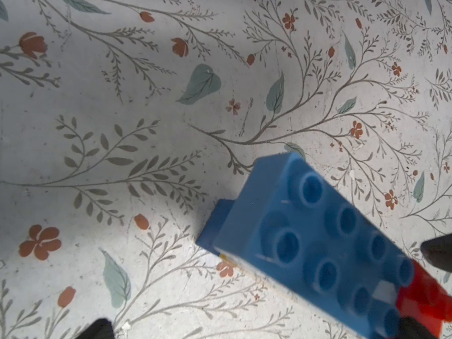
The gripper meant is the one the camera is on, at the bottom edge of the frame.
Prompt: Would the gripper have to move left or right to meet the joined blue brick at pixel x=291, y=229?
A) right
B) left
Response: A) right

